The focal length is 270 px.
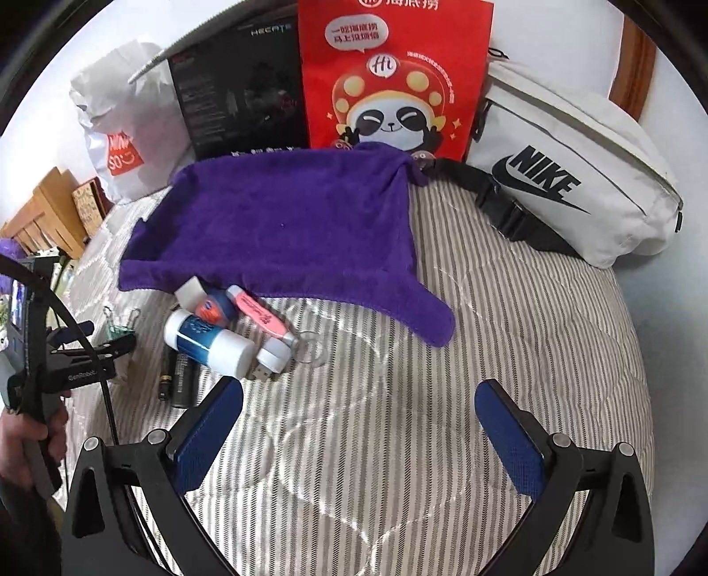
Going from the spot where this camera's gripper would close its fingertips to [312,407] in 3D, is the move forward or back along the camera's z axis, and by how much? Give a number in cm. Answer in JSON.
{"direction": "forward", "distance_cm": 6.8}

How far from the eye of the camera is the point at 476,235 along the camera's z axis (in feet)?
0.967

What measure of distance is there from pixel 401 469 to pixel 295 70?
1.472 feet

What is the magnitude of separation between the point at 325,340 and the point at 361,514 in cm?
14.5

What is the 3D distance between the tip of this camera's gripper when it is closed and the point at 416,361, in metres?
0.099

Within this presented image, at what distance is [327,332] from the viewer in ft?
0.756

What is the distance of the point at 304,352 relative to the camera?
0.221 meters

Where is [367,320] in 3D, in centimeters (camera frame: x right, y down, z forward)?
(0.7, 1.7, 23.5)

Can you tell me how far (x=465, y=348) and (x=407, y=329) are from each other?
0.054m

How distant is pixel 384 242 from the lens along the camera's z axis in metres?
0.276

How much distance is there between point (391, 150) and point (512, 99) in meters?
0.179

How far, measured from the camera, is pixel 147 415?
0.181m

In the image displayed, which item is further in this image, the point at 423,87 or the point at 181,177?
the point at 181,177

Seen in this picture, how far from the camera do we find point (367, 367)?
21.5 cm

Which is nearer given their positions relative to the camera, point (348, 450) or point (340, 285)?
point (348, 450)

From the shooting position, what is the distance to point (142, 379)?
20.1 centimetres

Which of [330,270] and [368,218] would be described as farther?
[368,218]

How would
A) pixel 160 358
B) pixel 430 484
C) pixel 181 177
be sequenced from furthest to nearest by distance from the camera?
pixel 181 177 → pixel 160 358 → pixel 430 484

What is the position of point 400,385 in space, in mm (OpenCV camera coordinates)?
(32, 67, 206)

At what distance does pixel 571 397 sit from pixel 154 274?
17.49 inches

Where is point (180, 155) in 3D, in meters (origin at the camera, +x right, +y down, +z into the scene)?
(-0.312, -0.253, 0.349)

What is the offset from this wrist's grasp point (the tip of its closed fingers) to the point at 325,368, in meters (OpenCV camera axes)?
(-0.029, 0.018, 0.085)

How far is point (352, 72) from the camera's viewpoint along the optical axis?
248 millimetres

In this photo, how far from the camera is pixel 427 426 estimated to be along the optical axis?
7.42 inches

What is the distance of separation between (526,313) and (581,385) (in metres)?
0.099

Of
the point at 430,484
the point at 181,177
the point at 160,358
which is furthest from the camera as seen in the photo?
the point at 181,177

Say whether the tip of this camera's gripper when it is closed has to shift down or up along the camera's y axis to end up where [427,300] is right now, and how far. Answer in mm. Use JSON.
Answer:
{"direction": "up", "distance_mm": 37}
